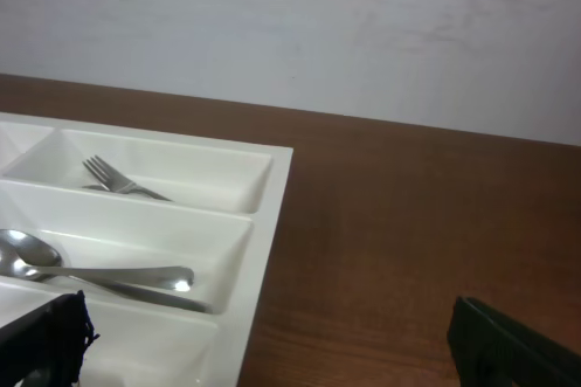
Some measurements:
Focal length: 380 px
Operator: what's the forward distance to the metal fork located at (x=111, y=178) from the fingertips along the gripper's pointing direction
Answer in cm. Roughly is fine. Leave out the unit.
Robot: 32
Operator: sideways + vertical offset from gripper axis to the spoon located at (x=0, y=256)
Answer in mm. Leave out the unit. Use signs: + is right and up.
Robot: (-215, -115)
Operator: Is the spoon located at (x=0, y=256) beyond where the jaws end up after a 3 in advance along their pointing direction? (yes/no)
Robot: yes
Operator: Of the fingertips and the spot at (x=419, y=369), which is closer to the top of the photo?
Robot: the fingertips
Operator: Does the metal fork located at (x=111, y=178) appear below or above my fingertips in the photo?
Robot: above
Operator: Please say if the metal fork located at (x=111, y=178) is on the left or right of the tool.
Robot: left
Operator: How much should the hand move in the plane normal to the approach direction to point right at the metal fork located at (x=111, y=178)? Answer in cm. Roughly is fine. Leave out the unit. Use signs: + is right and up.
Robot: (-18, -11)
